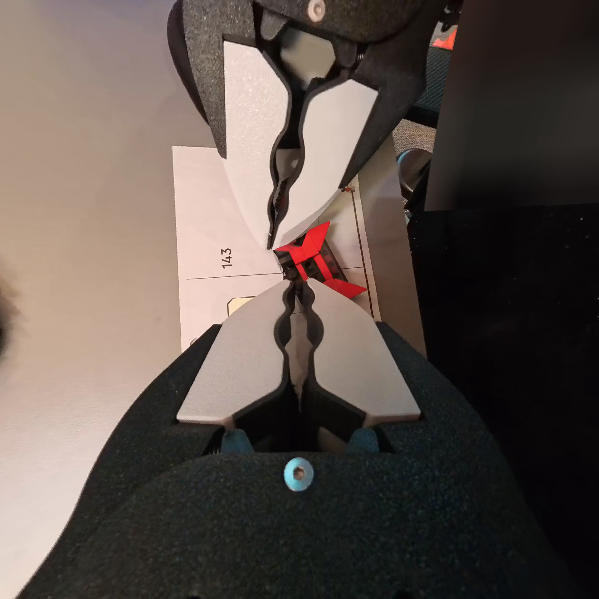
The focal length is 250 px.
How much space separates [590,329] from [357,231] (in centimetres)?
15.6

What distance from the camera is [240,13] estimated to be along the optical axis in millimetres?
89

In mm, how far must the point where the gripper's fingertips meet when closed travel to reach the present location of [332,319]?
52

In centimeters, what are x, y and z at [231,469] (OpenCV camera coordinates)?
(-1.4, 3.4, 5.1)

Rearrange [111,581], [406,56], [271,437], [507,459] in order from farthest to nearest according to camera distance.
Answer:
[507,459]
[271,437]
[406,56]
[111,581]

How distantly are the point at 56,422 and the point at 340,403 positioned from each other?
153mm

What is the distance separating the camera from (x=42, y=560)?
0.118 m

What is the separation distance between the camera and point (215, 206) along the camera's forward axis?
0.165m

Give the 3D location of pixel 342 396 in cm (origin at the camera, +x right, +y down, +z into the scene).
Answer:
(1.2, 2.7, 6.8)

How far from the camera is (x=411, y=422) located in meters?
0.063

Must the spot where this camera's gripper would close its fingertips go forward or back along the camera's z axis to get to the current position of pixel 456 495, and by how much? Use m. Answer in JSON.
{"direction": "back", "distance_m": 0.098}

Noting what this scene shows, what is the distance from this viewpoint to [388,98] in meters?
0.105

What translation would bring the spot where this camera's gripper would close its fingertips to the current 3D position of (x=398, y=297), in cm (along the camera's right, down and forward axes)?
(7.0, 0.7, 3.1)

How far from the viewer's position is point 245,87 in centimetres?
10.2

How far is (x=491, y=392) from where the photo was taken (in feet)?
0.572

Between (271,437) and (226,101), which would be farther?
(271,437)

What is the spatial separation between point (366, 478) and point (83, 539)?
0.053m

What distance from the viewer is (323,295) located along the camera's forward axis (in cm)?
11.1

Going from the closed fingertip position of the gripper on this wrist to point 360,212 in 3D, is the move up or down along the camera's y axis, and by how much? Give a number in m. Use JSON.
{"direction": "up", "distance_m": 0.054}

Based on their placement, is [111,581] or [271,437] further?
[271,437]

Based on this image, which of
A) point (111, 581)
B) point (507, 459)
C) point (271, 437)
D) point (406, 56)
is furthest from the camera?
point (507, 459)

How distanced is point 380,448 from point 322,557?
0.026m

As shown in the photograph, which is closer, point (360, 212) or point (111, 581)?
point (111, 581)

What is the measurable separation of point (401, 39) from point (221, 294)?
0.464 feet

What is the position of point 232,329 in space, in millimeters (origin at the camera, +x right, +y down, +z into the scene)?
(-25, 11, 93)

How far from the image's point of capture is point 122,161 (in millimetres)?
160

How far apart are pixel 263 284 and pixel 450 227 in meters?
0.162
